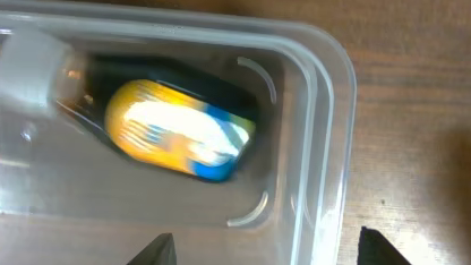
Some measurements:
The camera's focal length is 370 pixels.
Input: If the container @ (27,212) slid sideways at a constant speed, which way, right or left, would get it out of the photo later?
Output: right
Input: Suppose the photo fades out column by column, beginning on the right. Is the container @ (27,212) gone before the middle of the picture?
Output: no
